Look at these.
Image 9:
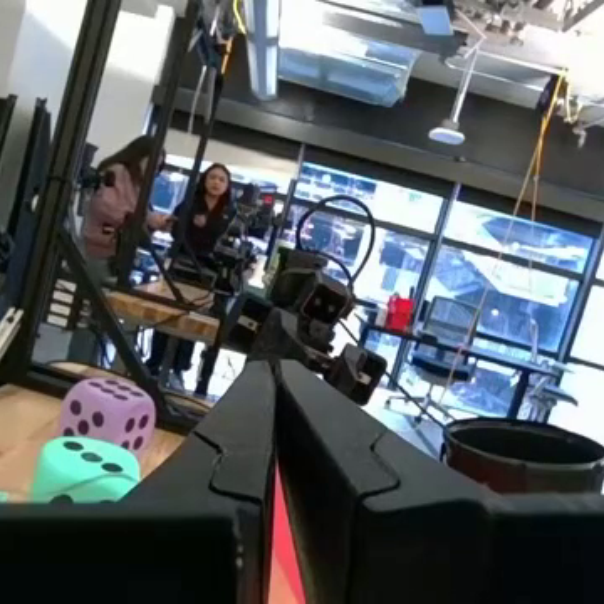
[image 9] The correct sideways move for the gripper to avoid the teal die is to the right.
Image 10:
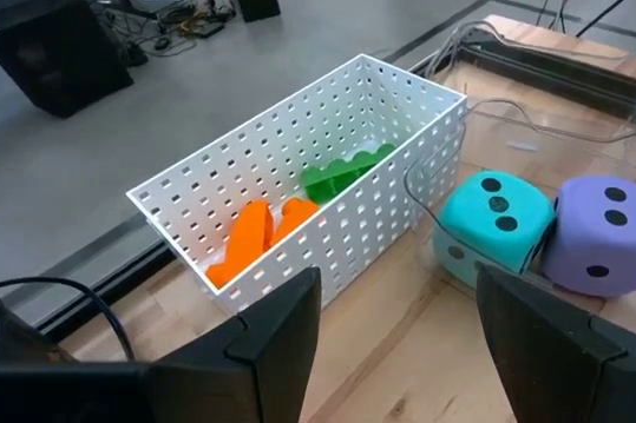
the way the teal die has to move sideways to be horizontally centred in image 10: left.
